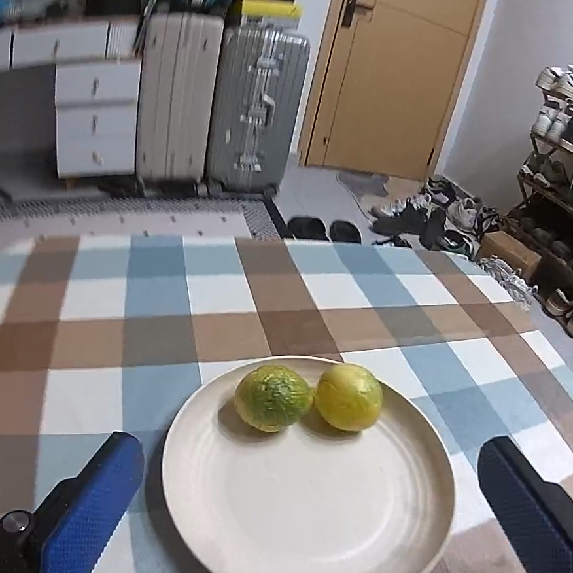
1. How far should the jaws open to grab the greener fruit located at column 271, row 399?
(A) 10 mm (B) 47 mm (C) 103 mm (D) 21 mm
B
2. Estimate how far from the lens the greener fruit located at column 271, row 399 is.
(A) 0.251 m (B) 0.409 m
A
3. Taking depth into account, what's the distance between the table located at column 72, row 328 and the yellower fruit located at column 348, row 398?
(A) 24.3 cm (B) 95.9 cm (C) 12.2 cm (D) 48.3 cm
A
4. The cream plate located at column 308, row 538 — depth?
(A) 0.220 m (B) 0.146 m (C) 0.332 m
A
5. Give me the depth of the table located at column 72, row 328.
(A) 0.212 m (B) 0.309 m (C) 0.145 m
B
